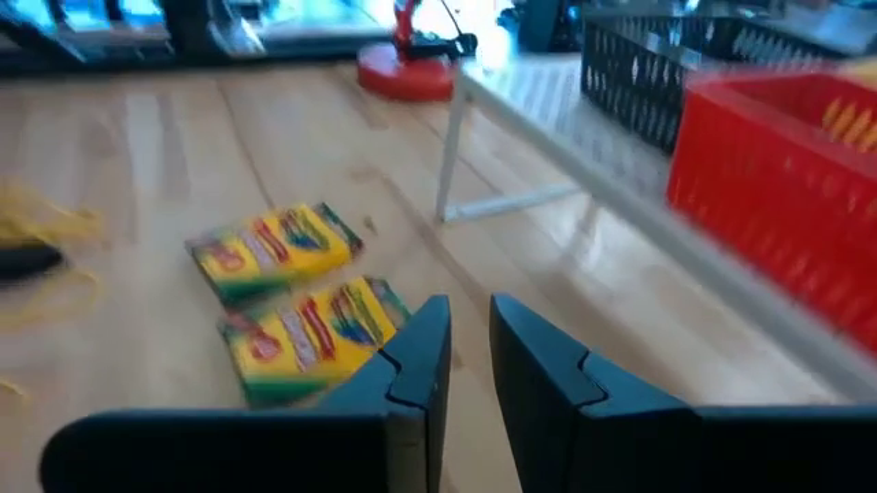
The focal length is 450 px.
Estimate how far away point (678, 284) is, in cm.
38.1
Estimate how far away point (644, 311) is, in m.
0.350
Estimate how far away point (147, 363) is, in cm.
26.4
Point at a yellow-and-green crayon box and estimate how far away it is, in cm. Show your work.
Position in the image: (303, 340)
Edge pixels: (236, 366), (405, 310)
Apparent size = √((405 - 236)² + (366 - 310)²) = 178 px
Real size ≈ 11.3 cm
Distance = focal length × real size / apparent size = 450 × 11.3 / 178 = 28.6 cm
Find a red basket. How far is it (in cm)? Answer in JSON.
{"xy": [774, 158], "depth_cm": 16.0}
